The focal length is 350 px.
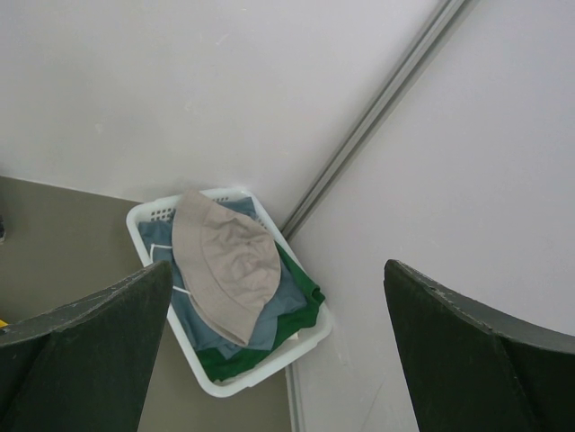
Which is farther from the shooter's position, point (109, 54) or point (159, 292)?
point (109, 54)

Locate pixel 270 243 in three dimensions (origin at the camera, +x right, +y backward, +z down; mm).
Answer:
(-32, -683, 47)

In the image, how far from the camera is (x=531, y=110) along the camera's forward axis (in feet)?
1.255

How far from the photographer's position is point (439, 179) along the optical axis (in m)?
0.476

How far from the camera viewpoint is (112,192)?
28.12 inches

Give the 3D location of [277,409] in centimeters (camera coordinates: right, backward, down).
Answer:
(-1.8, -60.7, 33.0)

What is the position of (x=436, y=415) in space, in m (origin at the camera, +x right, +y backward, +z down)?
(0.043, -0.100, 0.056)

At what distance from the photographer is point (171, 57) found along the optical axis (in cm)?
51.5

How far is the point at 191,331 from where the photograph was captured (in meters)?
0.557

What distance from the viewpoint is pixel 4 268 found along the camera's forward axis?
557 mm

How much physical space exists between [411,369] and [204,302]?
50.3 cm

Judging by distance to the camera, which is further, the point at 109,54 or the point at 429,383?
the point at 109,54

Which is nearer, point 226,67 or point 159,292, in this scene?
point 159,292

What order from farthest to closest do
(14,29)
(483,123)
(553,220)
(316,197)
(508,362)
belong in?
(316,197)
(14,29)
(483,123)
(553,220)
(508,362)

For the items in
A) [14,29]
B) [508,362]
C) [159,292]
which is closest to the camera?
[508,362]

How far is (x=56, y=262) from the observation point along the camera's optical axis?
596mm

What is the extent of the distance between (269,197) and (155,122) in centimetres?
28.4

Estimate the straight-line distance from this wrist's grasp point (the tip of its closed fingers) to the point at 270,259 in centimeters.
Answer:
51.8

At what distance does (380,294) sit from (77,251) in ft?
1.730

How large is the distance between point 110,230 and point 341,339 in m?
0.477

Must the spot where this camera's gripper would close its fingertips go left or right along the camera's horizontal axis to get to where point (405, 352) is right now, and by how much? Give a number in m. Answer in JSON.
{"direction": "right", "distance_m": 0.046}

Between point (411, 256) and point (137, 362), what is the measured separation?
44.2cm

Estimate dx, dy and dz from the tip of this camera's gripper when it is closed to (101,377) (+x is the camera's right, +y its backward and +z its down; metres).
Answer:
(-0.044, 0.059, 0.021)

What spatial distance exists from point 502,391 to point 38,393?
9.1cm

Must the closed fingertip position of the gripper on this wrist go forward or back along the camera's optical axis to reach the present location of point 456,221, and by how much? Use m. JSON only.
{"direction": "forward", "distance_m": 0.290}

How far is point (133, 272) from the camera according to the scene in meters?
0.644

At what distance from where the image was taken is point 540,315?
1.097 ft
